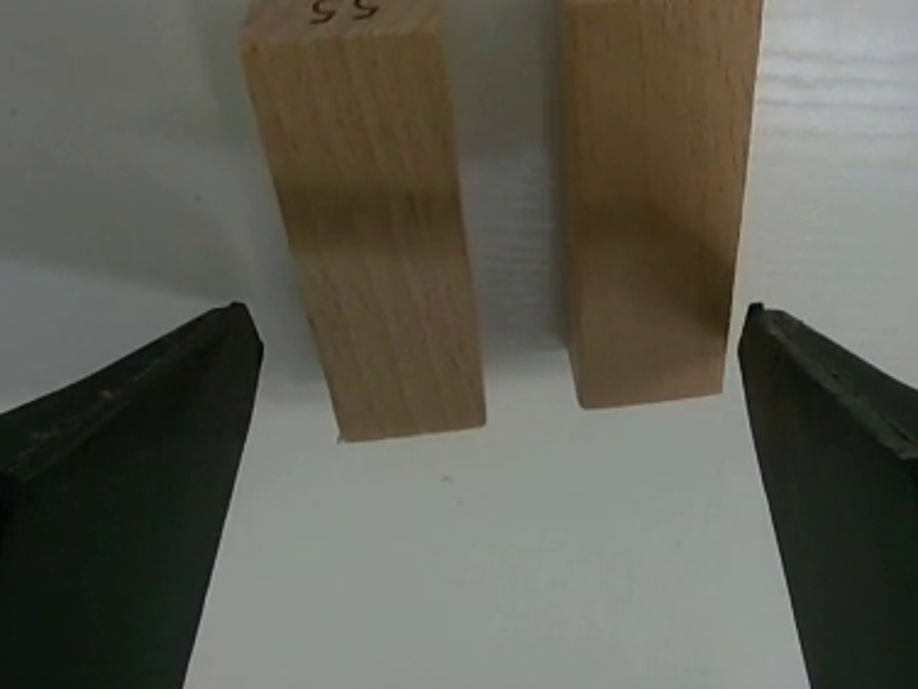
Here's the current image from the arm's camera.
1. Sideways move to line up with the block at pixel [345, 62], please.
left: 0.6 in
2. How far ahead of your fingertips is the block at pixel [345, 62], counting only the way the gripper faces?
0.3 in
